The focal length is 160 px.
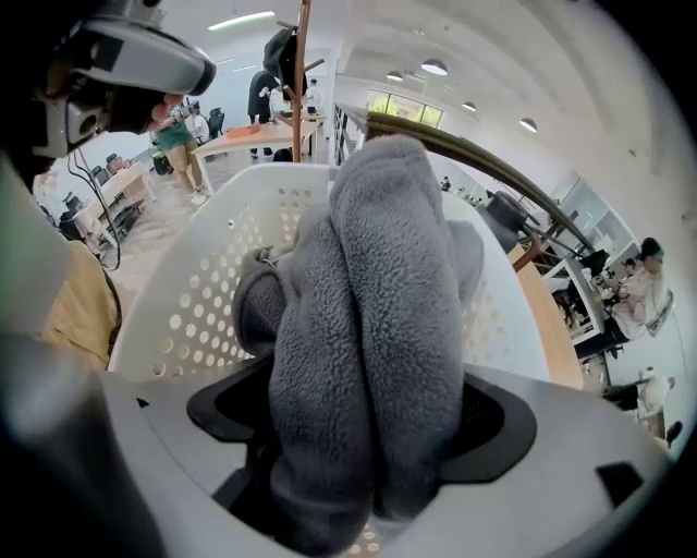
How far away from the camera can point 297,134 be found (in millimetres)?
520

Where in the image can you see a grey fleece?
(370,326)

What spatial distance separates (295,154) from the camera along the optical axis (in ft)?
1.92

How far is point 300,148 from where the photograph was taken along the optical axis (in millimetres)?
574

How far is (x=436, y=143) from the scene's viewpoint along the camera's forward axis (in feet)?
1.31

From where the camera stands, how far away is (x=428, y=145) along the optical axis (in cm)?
40.9

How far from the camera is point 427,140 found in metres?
0.40

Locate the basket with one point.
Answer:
(184, 317)
